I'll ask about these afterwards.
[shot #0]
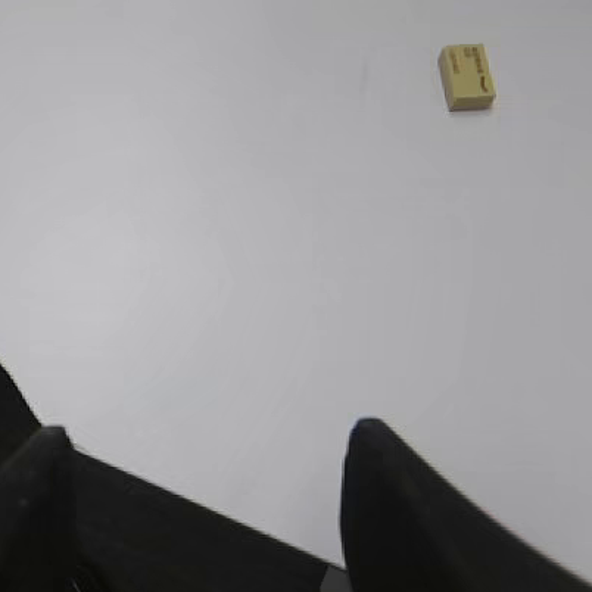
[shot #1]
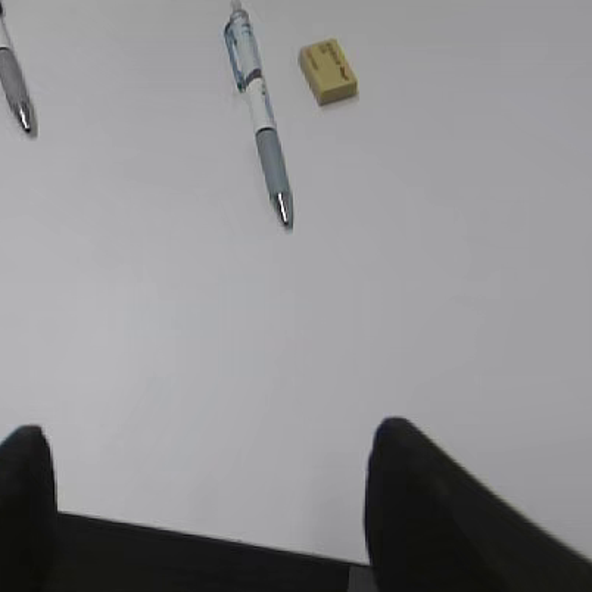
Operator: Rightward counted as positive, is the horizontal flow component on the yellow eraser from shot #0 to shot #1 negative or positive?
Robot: Negative.
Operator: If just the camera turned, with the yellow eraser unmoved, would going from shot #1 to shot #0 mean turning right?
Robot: No.
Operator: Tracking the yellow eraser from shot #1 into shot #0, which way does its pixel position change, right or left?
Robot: Right.
